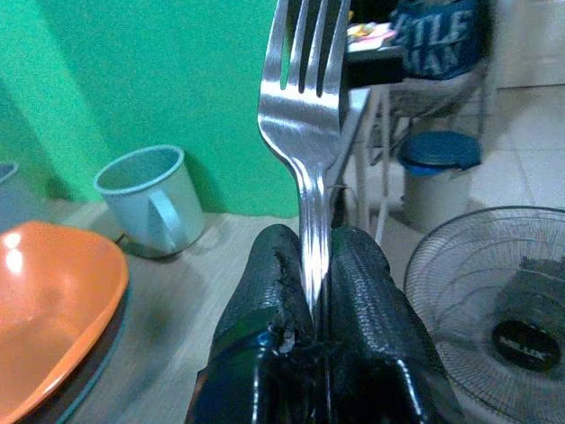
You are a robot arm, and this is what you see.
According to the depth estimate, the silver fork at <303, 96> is 119 millimeters from the camera.
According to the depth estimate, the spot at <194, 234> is 348 millimeters from the camera.
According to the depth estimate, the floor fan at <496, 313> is 618 millimeters from the camera.
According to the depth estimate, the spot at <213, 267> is 320 millimeters from the camera.
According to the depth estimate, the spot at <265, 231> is 94 millimeters from the camera.
